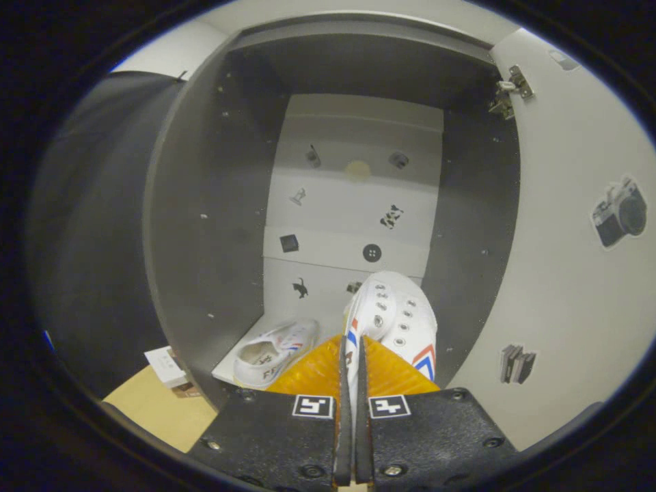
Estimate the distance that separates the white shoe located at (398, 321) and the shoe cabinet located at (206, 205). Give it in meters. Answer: 0.267
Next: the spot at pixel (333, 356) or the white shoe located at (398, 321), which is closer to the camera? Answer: spot at pixel (333, 356)
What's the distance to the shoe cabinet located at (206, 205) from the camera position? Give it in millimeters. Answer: 257
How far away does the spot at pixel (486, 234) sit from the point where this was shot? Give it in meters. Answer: 0.211
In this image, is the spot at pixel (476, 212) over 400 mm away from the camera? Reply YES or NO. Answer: NO
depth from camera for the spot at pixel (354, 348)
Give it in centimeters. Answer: 12.5
